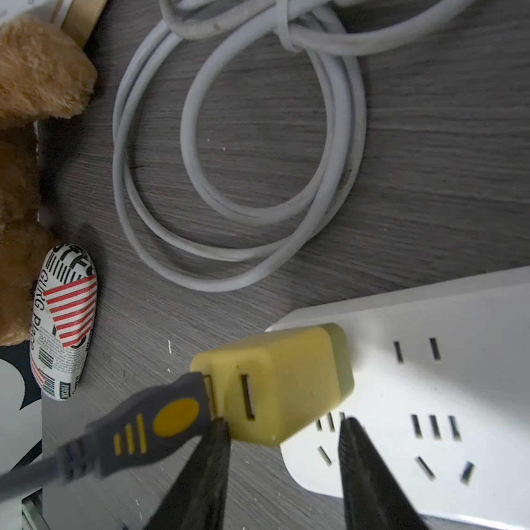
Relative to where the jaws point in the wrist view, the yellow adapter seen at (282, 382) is 1.5 centimetres up.
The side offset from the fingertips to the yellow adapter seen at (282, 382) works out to 0.3 centimetres to the left.
